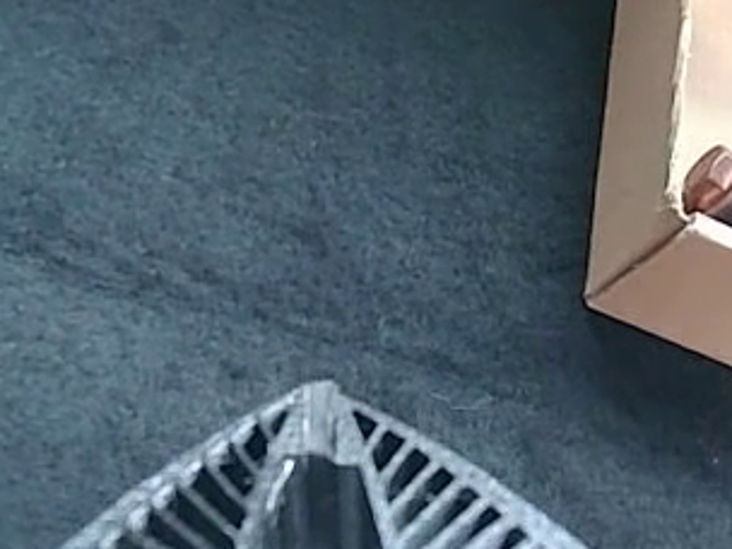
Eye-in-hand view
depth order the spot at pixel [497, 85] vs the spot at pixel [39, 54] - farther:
The spot at pixel [497, 85]
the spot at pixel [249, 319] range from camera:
208mm
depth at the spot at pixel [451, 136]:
259mm
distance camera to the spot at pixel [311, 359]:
209mm
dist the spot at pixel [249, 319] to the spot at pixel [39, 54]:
66mm
